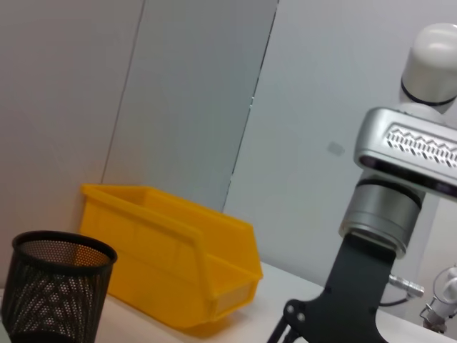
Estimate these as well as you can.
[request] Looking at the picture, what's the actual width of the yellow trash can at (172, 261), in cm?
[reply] 23.8 cm
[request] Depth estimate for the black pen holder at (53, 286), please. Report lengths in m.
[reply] 0.325 m
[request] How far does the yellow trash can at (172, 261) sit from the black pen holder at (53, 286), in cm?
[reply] 17.7 cm
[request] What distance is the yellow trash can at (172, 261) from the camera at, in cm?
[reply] 48.8 cm
